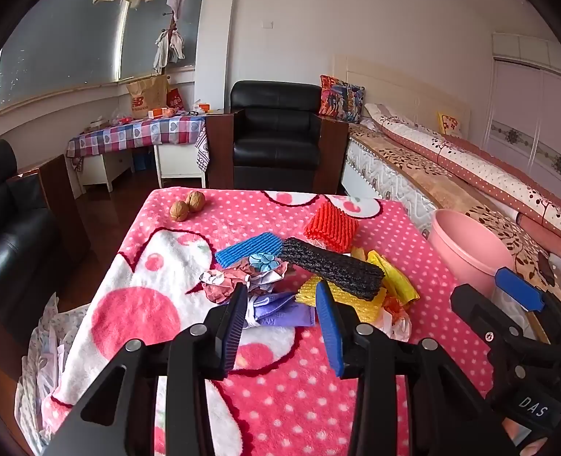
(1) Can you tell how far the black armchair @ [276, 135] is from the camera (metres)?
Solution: about 1.526 m
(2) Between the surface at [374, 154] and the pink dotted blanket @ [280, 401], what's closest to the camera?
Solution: the pink dotted blanket @ [280, 401]
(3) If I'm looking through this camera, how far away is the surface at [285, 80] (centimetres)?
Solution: about 166.9 cm
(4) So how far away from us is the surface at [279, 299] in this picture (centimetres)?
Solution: about 20.6 cm
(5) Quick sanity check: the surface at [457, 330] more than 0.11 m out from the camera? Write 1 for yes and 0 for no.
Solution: 1
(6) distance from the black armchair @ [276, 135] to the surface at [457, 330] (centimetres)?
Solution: about 157.4 cm
